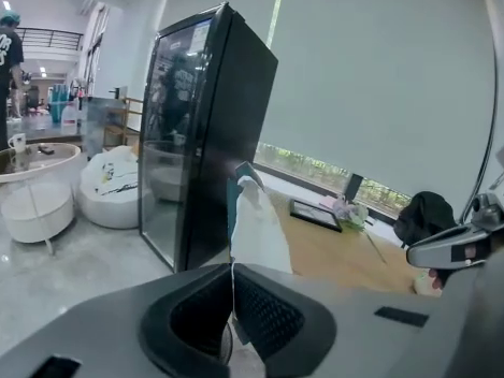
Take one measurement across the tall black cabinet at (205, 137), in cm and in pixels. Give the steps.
True size ≈ 49.3 cm
Edge pixels: (142, 122), (255, 150)
Size in pixels = √((255 - 142)² + (150 - 122)²) = 116 px
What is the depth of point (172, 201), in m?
0.558
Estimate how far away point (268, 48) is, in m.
0.512
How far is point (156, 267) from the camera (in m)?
0.684
